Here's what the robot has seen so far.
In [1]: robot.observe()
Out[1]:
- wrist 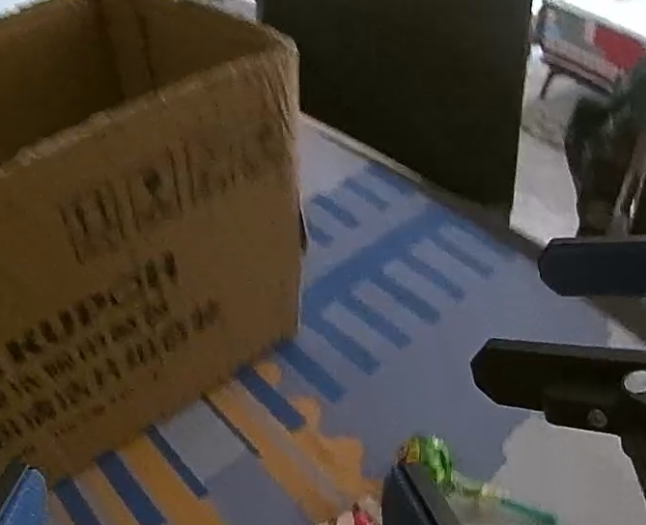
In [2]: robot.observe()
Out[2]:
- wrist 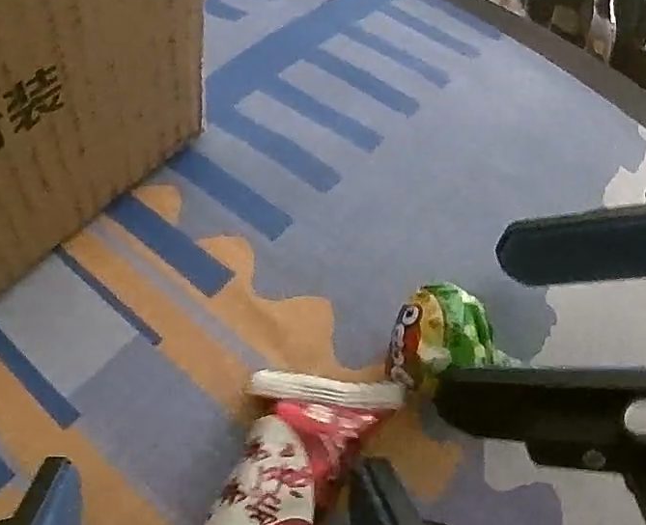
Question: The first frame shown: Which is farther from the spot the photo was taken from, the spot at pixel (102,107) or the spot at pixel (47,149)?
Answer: The spot at pixel (102,107)

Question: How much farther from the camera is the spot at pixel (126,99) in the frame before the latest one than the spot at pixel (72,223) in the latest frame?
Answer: 15.7 centimetres

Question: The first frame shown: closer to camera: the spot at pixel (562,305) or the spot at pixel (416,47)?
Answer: The spot at pixel (562,305)

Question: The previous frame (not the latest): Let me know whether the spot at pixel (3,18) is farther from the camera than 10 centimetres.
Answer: Yes

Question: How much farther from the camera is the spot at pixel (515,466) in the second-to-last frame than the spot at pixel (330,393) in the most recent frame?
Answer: 10.8 centimetres

